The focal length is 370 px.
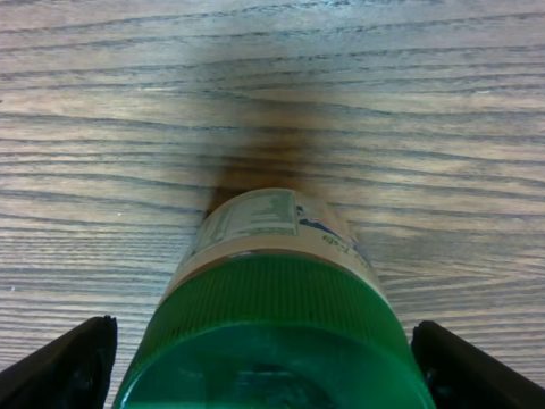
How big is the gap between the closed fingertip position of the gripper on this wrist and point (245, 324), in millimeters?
28

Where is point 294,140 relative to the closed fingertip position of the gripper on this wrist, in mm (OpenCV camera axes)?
(10, -58, 42)

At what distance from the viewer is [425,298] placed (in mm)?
156

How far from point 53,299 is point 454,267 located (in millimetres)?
171

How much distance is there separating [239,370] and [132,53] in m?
0.111

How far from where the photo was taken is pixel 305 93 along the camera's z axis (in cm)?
13.2

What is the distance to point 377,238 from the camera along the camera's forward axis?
5.82 inches

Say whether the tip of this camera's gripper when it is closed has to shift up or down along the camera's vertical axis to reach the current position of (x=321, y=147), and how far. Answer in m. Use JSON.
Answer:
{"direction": "up", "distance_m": 0.056}

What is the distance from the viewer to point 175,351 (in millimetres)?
70

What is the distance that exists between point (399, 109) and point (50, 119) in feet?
0.422

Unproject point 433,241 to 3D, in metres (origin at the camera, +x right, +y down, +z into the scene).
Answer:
(0.064, 0.015, 0.148)

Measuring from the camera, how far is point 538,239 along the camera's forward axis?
0.147 metres

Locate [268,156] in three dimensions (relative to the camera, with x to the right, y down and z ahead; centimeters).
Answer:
(-0.1, -1.8, 13.8)

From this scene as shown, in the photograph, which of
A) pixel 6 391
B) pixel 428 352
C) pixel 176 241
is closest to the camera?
pixel 6 391

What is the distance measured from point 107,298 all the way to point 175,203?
0.054 meters

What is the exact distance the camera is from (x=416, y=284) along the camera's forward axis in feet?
0.505

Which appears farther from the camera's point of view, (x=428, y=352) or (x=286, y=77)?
(x=286, y=77)

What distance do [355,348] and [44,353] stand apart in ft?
0.199

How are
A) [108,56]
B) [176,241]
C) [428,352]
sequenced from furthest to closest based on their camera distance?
[176,241] → [108,56] → [428,352]

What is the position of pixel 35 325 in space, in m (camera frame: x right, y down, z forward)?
(-0.106, 0.054, 0.163)

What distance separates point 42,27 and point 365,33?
112 millimetres

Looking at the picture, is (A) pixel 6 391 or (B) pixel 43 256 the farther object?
(B) pixel 43 256

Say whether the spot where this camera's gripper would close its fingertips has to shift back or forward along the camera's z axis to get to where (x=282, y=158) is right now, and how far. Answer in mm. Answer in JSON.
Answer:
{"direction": "forward", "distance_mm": 44}

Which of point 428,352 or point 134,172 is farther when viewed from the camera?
point 134,172

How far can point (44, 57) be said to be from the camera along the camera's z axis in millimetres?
129

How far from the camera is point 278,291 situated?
7.9cm

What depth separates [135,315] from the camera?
6.31 inches
